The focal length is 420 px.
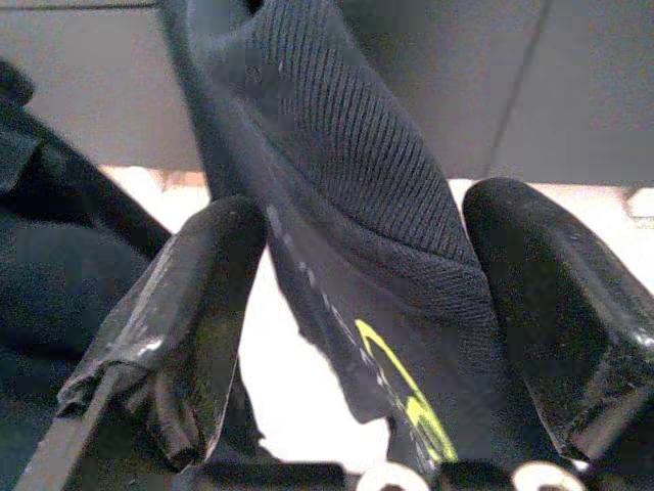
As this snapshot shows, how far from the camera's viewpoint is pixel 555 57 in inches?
18.39

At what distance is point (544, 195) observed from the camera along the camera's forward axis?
0.080m

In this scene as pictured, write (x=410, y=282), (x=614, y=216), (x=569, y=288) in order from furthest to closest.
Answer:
(x=614, y=216) > (x=410, y=282) > (x=569, y=288)

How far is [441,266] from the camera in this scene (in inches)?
3.16

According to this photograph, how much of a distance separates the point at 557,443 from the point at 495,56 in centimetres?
50.1

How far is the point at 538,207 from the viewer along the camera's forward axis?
0.077 meters

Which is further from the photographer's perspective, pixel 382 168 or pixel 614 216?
pixel 614 216

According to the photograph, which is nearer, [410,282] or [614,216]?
[410,282]

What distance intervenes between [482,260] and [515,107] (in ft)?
1.747

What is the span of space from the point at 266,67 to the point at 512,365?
0.076 metres

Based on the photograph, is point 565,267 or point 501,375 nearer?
point 565,267

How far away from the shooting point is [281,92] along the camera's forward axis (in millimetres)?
75

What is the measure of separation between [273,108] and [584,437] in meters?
0.077

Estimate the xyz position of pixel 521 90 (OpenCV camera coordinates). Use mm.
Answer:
(244, -187, 513)

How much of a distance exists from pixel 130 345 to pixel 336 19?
2.33 inches

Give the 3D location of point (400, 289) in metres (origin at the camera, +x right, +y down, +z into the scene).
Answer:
(0.016, 0.011, 0.088)

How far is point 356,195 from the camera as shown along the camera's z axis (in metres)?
0.082

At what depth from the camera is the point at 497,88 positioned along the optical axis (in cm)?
51.3

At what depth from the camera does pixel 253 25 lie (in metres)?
0.070

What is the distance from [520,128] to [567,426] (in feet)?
1.919

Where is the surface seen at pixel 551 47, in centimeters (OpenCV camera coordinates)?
(25.1, -21.4, 45.7)

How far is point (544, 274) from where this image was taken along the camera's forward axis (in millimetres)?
70

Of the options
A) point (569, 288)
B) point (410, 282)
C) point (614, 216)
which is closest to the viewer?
point (569, 288)
